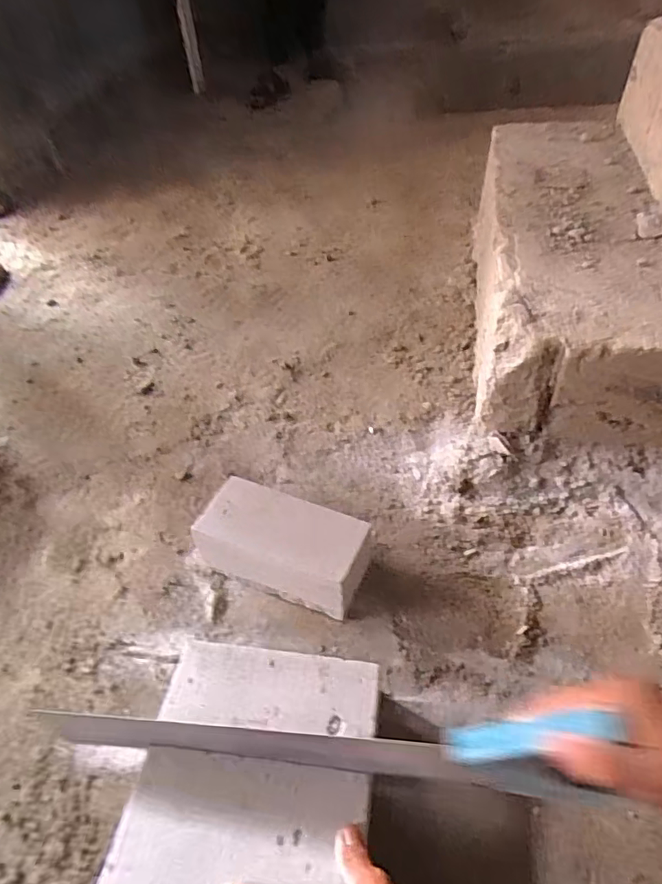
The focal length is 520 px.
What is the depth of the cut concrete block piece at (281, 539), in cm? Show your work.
Edges: (203, 511), (363, 577)
Physical span: about 21.0 cm
Span in the image = sqrt((363 - 203)^2 + (577 - 511)^2) = 173 px
Depth = focal length * physical span / span in the image = 520 * 21.0 / 173 = 63.1 cm
